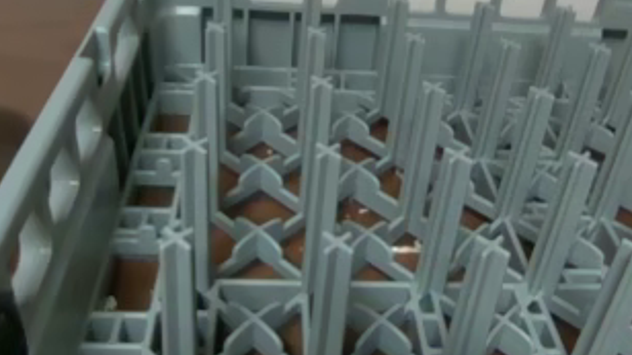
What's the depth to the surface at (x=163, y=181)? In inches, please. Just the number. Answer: 14.4
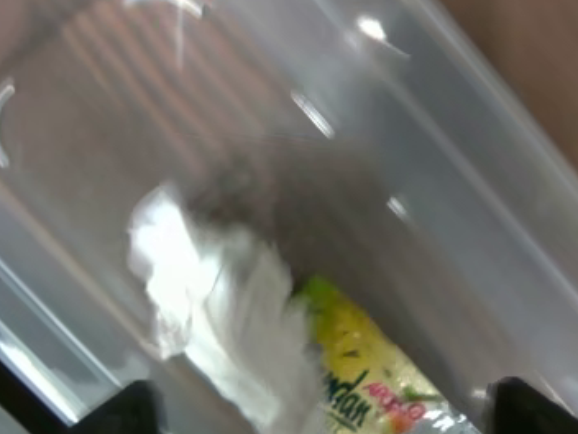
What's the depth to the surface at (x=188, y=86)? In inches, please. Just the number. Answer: 8.9
